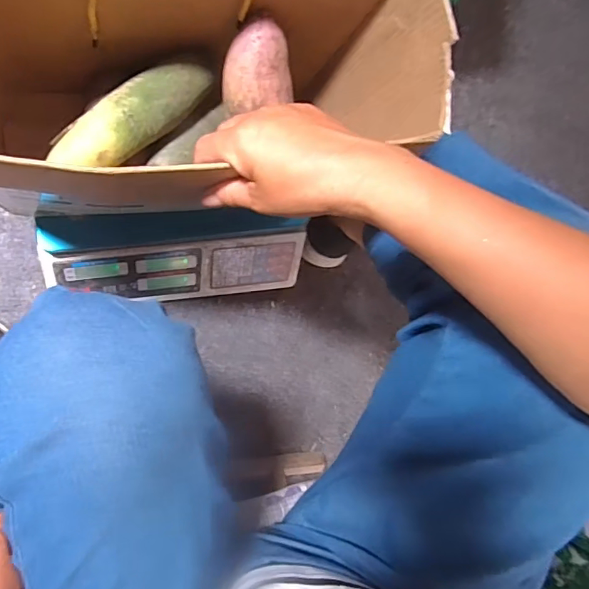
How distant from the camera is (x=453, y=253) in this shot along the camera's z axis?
0.282 m

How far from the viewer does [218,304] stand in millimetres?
687

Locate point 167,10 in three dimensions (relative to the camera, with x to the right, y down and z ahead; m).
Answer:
(-0.113, -0.247, 0.418)

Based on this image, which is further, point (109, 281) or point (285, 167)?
point (109, 281)

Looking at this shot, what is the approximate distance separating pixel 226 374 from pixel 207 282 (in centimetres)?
13.9

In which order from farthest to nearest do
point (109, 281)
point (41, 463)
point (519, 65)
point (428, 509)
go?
point (519, 65) > point (109, 281) > point (428, 509) > point (41, 463)

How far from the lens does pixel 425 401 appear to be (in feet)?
1.243

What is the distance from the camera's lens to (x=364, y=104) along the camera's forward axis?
1.570 ft

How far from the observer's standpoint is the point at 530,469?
1.098 ft

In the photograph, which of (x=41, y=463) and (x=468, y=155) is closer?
(x=41, y=463)

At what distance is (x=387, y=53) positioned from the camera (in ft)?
1.419

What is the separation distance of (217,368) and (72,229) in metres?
0.278

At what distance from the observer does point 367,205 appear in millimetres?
288

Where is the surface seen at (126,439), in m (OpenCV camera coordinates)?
(-0.071, 0.061, 0.196)

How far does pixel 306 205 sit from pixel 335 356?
470 millimetres

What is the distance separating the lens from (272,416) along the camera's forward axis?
704mm

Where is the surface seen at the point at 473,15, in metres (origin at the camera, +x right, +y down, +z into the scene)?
(0.271, -0.438, 0.835)

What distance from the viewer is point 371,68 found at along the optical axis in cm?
45.6

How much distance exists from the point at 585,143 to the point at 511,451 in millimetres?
718

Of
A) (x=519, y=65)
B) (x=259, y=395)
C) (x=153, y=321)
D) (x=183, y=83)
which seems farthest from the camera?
(x=519, y=65)

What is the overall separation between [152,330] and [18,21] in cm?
34.4

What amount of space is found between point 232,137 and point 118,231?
30.5cm
